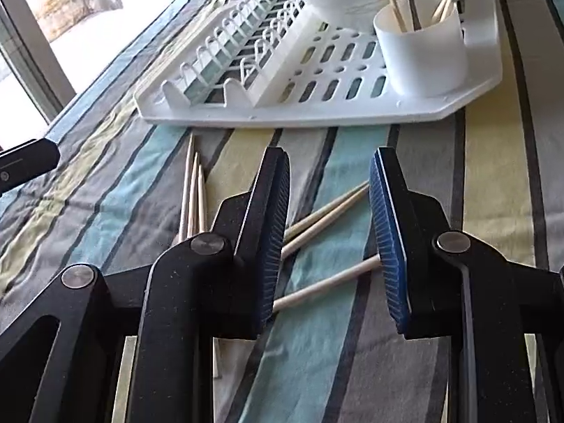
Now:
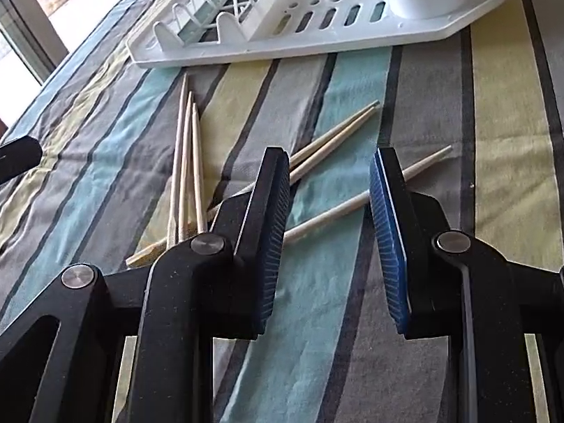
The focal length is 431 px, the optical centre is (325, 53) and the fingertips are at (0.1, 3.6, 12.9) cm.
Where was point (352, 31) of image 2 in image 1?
[353, 105]
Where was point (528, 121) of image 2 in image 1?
[513, 203]
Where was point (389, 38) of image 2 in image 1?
[388, 117]
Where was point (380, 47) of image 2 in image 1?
[378, 124]
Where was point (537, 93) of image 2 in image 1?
[523, 175]
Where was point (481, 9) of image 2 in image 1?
[477, 91]
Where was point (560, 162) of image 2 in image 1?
[540, 244]
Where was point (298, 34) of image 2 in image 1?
[301, 104]
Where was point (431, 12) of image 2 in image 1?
[428, 92]
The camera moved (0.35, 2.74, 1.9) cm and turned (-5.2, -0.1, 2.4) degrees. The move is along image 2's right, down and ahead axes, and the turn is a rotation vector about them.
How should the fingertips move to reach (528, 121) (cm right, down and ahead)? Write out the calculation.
Same point in image 1: (513, 203)
Lens distortion: too large to triangulate
Depth by eye ≈ 22.8 cm
Right of the camera ≈ 11.8 cm
Down from the camera ≈ 3.9 cm
From the fingertips = (right, down, depth) - fingertips = (11.8, 3.9, 22.8) - (0.1, 3.6, 12.9) = (11.7, 0.3, 9.9) cm
Between the fingers? no
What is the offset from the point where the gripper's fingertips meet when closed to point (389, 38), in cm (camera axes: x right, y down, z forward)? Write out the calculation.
Same point in image 1: (388, 117)
Lens distortion: small
Without the rotation = (388, 117) rotated by (5.2, 0.1, -2.4) degrees = (390, 75)
Parallax in y = 75 - 38 = 37 px
Pixels from centre = 75 - 53 = 22 px
Depth = (focal length * move down - pixels from centre * move ahead) / parallax = (431 * 2.74 - 22 * 1.9) / 37 = (1180.94 - 41.8) / 37 = 1139.14 / 37 = 30.8 cm
Right of the camera = (x - centre x) * depth / focal length = (389 - 325) * 30.8 / 431 = 4.6 cm
Down from the camera = (y - centre y) * depth / focal length = (38 - 53) * 30.8 / 431 = -1.1 cm
From the fingertips = (right, down, depth) - fingertips = (4.6, -1.1, 30.8) - (0.1, 3.6, 12.9) = (4.5, -4.7, 17.9) cm
Between the fingers? no
